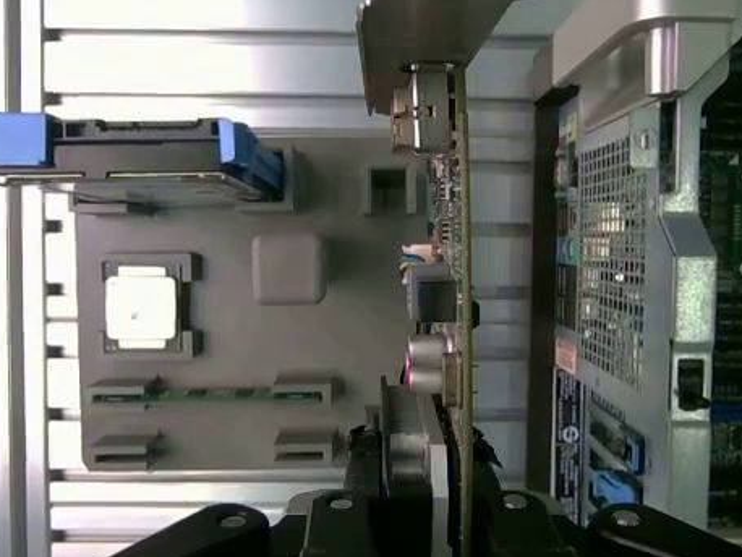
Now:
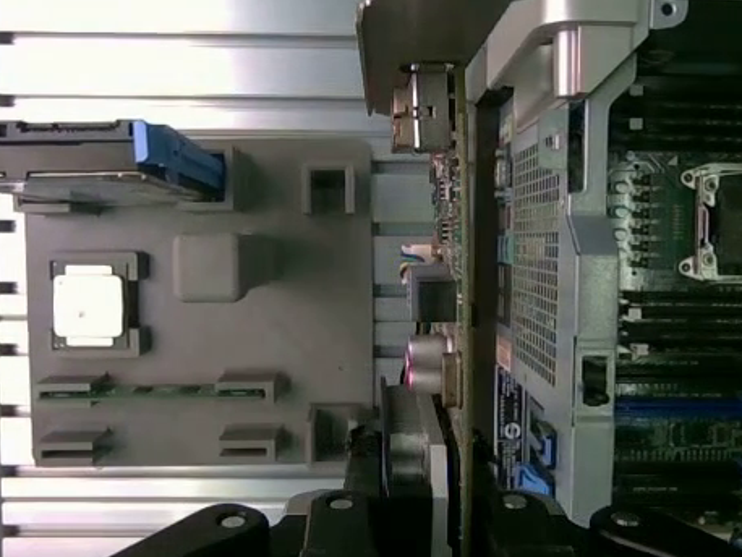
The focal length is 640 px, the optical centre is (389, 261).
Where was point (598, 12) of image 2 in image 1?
[696, 8]
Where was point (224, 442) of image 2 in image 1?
[279, 446]
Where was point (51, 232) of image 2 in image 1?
[102, 232]
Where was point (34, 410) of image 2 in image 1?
[85, 413]
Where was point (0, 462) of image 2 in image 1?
[49, 466]
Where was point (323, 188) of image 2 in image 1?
[382, 188]
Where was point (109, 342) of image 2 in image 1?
[162, 344]
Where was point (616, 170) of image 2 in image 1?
hidden
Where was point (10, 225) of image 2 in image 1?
[57, 226]
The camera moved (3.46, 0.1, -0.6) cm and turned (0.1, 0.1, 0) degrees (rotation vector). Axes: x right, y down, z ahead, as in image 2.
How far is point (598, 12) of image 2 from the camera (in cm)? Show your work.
Match in image 1: (696, 8)
Lens distortion: small
Corrected for the turn = (696, 8) rotated by (-0.1, -0.1, 0) degrees = (694, 10)
Disparity in x = 694 − 598 = 96 px
Pixels from centre = 694 − 389 = 305 px
Depth = (focal length × move right − pixels from centre × move ahead) ÷ disparity = (640 × 3.46 − 305 × (-0.6)) ÷ 96 = (2214.4 − (-183)) ÷ 96 = 2397.4 ÷ 96 = 25.0 cm
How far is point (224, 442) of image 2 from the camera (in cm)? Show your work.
Match in image 1: (279, 446)
Lens distortion: small
Corrected for the turn = (279, 446) rotated by (-0.1, -0.1, 0) degrees = (278, 447)
Disparity in x = 278 − 224 = 54 px
Pixels from centre = 278 − 389 = -111 px
Depth = (focal length × move right − pixels from centre × move ahead) ÷ disparity = (640 × 3.46 − (-111) × (-0.6)) ÷ 54 = (2214.4 − 66.6) ÷ 54 = 2147.8 ÷ 54 = 39.8 cm
